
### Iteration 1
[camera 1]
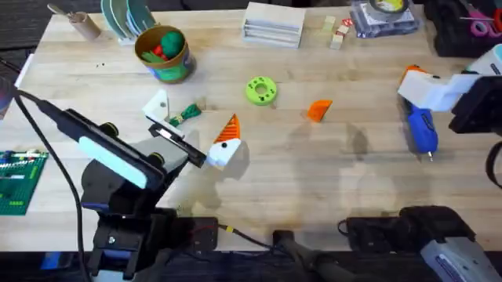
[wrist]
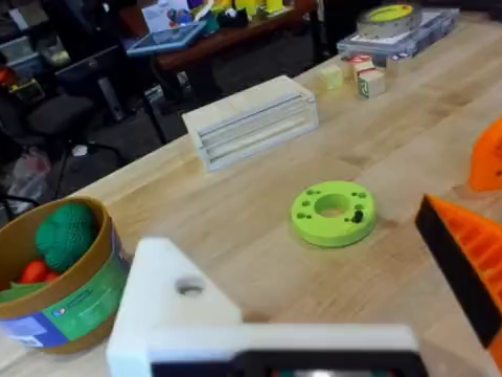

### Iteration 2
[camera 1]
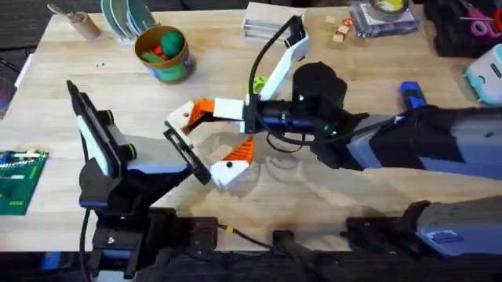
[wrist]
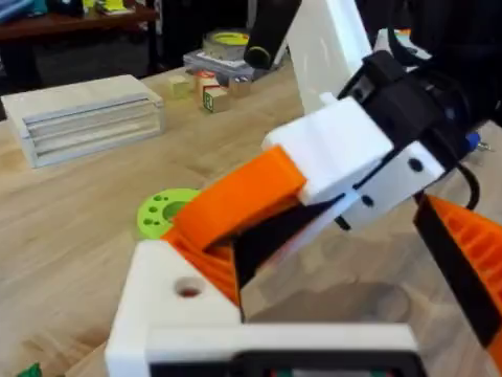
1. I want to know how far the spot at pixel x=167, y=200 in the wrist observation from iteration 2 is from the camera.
41.1 cm
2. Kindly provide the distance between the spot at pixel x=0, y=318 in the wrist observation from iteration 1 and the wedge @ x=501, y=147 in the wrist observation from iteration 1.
46.9 cm
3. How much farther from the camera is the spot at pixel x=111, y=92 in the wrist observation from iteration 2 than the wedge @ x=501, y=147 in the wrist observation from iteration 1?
16.9 cm
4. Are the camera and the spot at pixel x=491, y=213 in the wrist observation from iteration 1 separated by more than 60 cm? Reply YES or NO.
NO
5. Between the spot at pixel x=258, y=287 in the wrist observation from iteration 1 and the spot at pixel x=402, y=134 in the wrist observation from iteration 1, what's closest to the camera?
The spot at pixel x=258, y=287 in the wrist observation from iteration 1
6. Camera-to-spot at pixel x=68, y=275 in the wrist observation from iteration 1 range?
30.9 cm
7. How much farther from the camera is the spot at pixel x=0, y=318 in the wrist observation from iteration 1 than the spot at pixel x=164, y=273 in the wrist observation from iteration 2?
18.3 cm
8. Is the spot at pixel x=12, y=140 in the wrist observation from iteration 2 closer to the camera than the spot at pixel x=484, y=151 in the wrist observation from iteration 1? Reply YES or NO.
NO
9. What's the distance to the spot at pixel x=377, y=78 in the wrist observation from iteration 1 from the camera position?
59.3 cm
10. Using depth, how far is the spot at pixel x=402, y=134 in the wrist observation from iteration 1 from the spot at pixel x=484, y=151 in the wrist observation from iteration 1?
14.6 cm
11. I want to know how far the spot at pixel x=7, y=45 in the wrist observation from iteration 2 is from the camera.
125.9 cm
